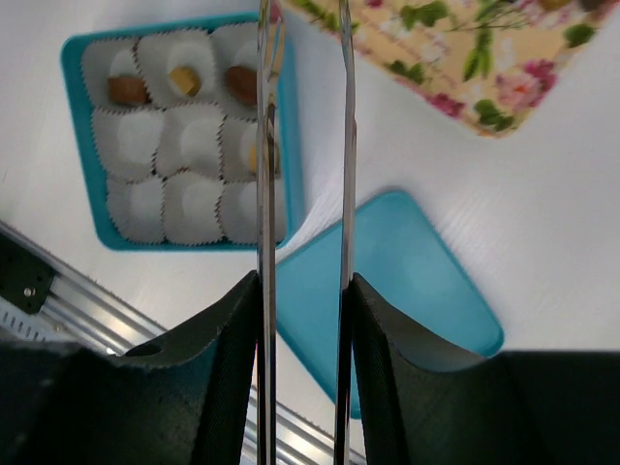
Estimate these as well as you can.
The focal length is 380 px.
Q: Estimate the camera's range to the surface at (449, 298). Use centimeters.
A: Estimated at 35.4 cm.
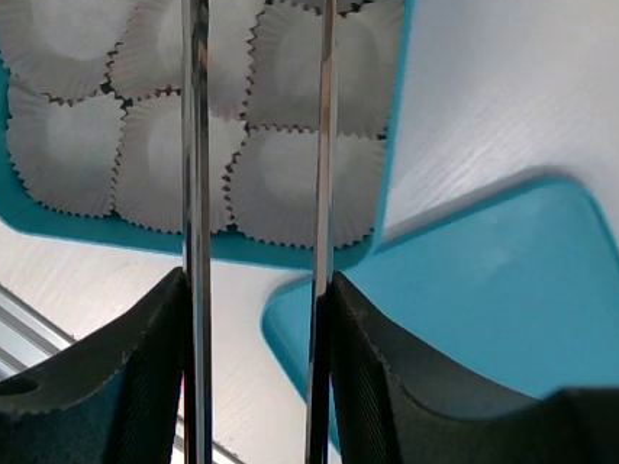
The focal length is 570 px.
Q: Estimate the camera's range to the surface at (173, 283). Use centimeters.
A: Estimated at 12.6 cm.
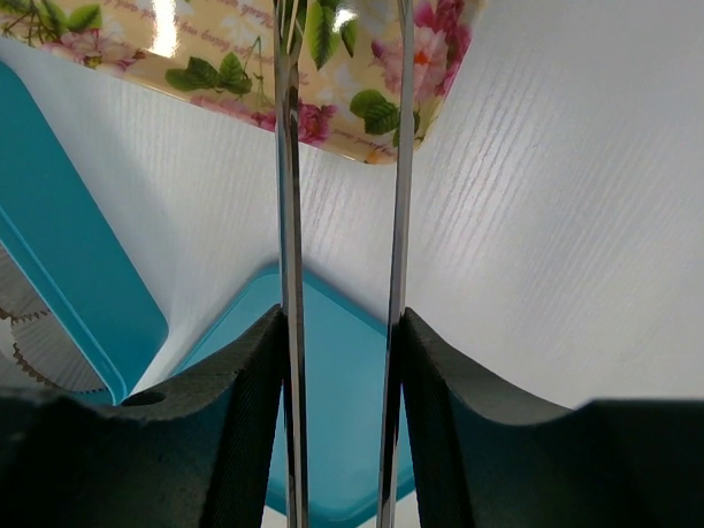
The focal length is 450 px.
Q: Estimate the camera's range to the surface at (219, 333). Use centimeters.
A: Estimated at 27.5 cm.
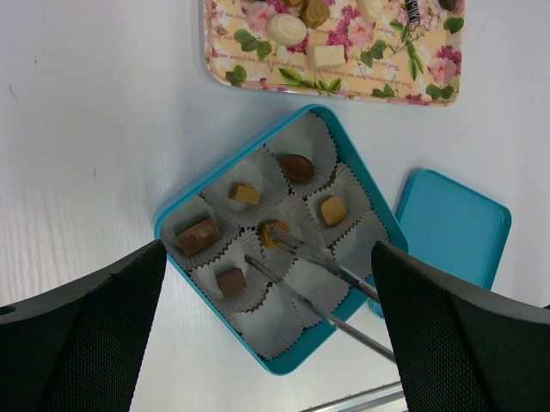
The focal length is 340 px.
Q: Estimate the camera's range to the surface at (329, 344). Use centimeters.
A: Estimated at 38.2 cm.
